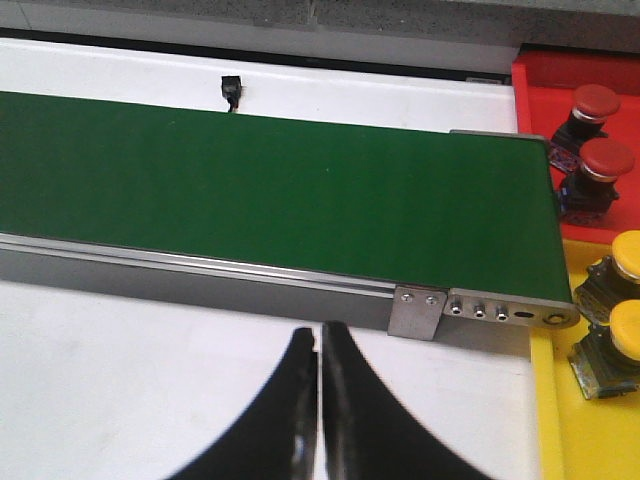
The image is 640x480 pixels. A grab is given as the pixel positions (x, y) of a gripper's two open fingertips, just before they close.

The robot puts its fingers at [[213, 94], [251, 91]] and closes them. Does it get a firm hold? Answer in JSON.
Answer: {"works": true}

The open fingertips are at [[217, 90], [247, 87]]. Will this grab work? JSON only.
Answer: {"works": true}

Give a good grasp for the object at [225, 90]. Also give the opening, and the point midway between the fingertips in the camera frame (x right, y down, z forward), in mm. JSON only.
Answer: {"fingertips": [[214, 95], [251, 92]], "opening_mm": 41, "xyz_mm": [-93, -148, 544]}

